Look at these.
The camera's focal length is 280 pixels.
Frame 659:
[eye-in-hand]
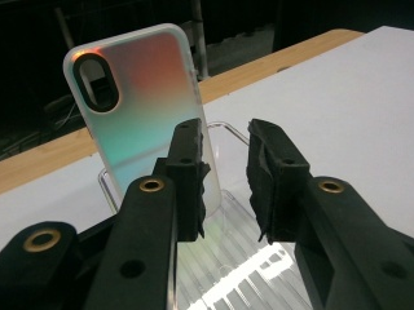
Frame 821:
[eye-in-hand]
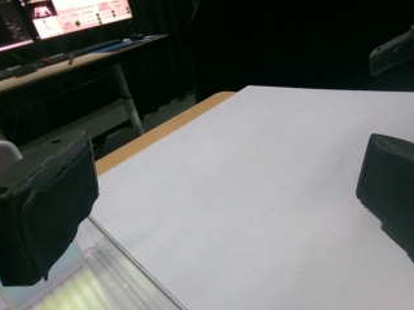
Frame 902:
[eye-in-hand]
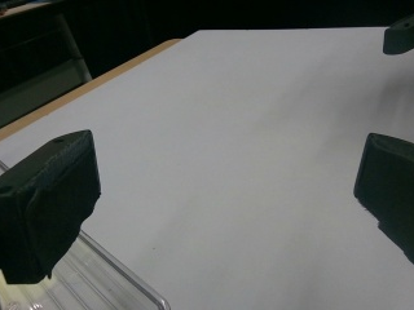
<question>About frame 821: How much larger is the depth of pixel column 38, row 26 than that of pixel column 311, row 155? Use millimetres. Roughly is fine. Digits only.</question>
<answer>1024</answer>
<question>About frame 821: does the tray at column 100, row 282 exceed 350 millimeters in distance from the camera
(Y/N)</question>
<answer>N.</answer>
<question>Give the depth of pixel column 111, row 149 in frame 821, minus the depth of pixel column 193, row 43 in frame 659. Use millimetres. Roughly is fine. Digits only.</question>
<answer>288</answer>
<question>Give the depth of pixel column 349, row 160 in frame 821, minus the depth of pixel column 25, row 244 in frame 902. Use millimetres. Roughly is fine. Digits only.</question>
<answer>302</answer>
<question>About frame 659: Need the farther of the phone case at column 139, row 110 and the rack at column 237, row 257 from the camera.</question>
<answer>rack</answer>
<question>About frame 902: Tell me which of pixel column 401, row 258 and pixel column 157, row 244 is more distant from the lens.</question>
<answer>pixel column 157, row 244</answer>
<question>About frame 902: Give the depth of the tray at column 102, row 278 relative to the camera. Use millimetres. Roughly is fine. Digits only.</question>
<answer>187</answer>
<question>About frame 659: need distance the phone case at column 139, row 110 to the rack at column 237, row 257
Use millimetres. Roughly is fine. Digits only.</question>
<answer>125</answer>
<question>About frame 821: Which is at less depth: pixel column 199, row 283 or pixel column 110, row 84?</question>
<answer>pixel column 199, row 283</answer>
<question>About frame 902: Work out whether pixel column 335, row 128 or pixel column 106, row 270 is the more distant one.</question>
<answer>pixel column 335, row 128</answer>
